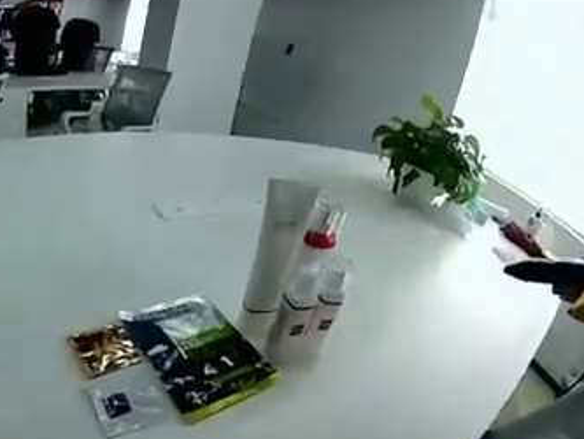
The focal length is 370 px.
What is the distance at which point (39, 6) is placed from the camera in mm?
2996

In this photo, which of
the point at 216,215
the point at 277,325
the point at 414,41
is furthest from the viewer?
the point at 414,41

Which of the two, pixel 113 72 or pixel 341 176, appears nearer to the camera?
pixel 341 176

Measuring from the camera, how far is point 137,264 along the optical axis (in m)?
0.474

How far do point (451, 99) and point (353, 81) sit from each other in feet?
2.948

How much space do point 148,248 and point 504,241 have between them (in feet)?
4.403

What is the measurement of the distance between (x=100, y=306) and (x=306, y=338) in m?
0.238

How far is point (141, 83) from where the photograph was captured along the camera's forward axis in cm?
211.0

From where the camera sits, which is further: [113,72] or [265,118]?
[265,118]

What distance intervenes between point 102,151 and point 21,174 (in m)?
0.252

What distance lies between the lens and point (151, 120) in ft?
6.792

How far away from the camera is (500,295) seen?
0.794m

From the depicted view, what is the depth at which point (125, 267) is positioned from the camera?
1.498 feet

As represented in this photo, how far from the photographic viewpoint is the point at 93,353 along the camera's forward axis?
1.019 feet

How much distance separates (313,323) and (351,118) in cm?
296.4

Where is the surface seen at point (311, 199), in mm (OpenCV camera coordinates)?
(20, -21, 375)

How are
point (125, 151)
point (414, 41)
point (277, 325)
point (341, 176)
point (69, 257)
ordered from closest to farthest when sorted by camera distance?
point (277, 325), point (69, 257), point (125, 151), point (341, 176), point (414, 41)

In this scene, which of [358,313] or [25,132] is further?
[25,132]

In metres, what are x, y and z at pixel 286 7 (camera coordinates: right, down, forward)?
(0.046, -2.248, 3.463)

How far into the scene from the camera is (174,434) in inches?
10.44

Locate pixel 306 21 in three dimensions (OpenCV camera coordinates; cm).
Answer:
(21.7, -197.6, 332.3)

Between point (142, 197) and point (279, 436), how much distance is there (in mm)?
521

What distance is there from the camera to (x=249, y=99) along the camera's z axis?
12.794ft
